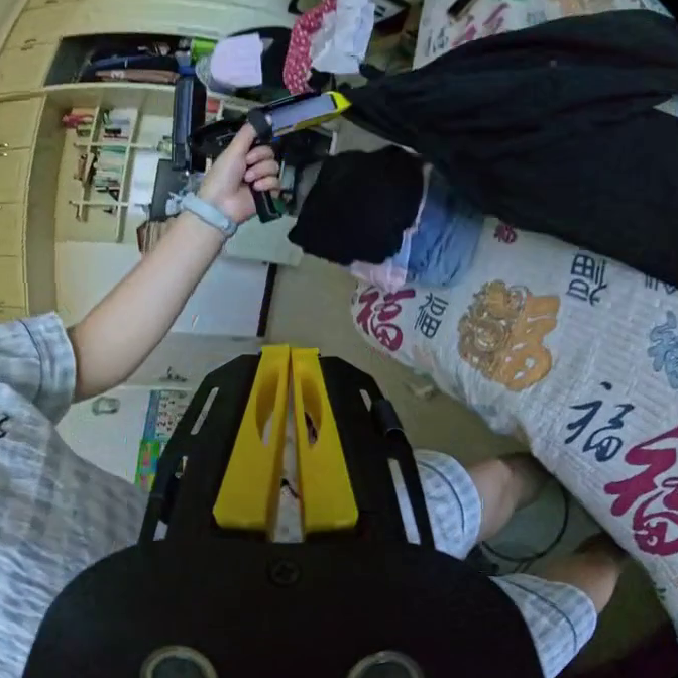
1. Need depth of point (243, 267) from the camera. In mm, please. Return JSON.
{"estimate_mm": 2275}
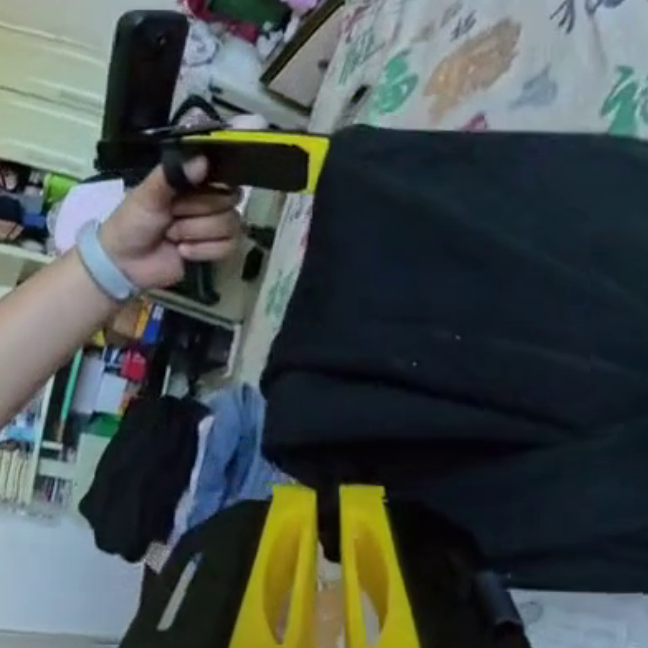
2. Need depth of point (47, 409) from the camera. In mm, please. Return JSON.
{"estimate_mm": 1807}
